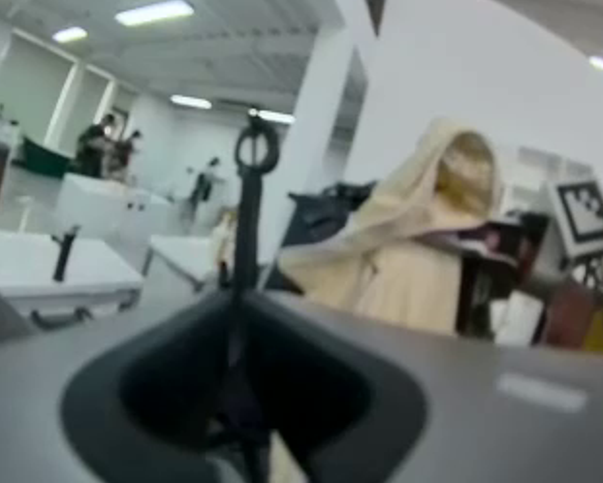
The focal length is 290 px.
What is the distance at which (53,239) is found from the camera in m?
0.775

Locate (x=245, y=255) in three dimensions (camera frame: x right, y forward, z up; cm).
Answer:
(-13.2, 70.6, -3.5)

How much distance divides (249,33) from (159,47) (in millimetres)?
1566

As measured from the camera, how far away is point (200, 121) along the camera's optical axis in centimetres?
477.2

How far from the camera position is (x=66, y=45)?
9.944ft

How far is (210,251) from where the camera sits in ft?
5.207

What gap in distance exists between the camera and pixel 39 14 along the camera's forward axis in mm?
2275

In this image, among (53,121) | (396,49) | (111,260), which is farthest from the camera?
(53,121)

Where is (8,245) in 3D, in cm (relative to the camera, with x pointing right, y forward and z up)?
(-103.1, 76.0, -9.8)

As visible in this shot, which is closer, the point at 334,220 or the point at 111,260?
the point at 111,260

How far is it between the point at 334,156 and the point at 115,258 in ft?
12.736

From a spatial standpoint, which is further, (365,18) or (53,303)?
(365,18)

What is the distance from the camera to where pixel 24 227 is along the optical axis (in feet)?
7.094

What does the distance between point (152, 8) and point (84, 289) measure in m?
2.507

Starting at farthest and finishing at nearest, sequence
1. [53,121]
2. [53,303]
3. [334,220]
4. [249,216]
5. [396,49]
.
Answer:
[53,121]
[396,49]
[334,220]
[53,303]
[249,216]

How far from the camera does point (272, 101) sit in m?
4.277

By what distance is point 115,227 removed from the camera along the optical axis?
317.7cm

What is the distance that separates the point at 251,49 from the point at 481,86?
2413 millimetres

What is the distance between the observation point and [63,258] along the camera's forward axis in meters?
0.766

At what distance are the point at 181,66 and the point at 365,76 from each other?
3.025 m

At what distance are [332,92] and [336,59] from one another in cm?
26.7

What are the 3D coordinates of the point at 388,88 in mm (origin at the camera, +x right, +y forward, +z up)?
(929, 2647, 1449)

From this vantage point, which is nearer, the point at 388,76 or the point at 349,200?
the point at 349,200
